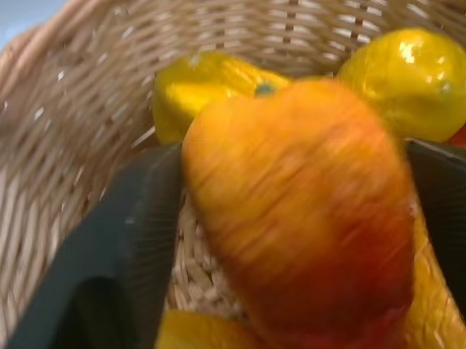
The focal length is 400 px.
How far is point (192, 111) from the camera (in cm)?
15.8
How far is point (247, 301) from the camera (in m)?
0.09
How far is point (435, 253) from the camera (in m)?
0.08
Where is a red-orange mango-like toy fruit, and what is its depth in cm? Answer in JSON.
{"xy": [303, 213], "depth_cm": 7.8}
